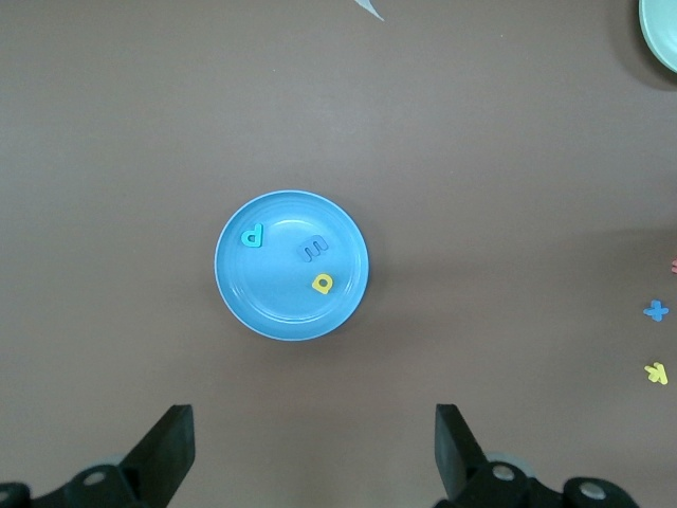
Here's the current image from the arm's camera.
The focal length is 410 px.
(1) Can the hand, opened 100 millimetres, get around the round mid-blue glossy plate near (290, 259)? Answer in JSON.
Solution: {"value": false}
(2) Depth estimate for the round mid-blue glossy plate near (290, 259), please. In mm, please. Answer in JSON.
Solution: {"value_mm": 546}
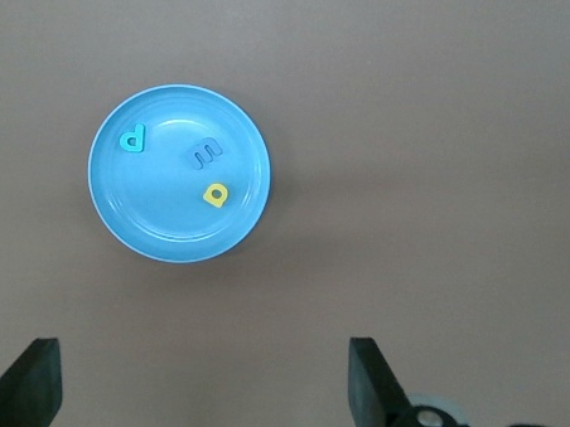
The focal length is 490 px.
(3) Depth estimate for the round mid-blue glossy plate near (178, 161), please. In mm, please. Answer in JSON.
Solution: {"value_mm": 549}
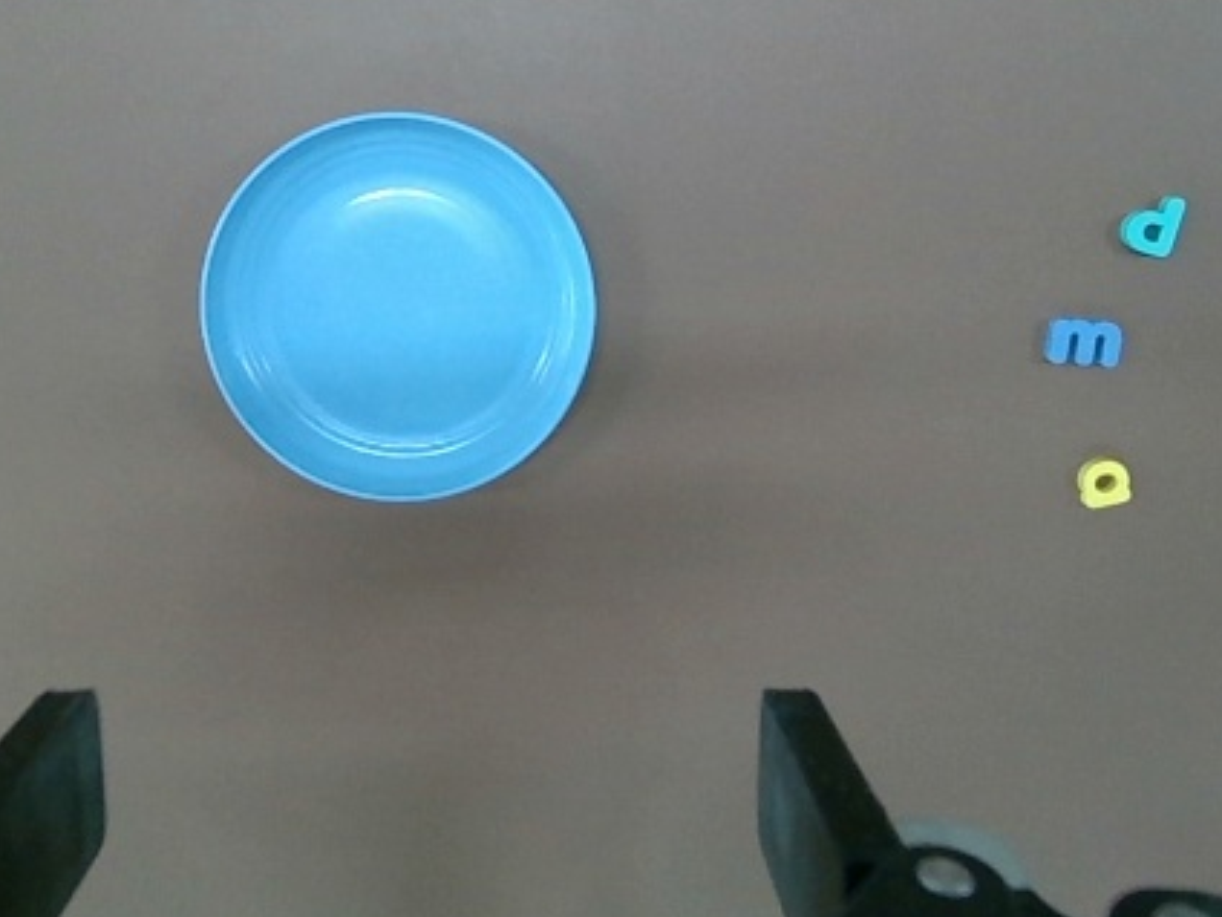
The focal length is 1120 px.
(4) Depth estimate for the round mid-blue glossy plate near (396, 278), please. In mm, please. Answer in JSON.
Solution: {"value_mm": 577}
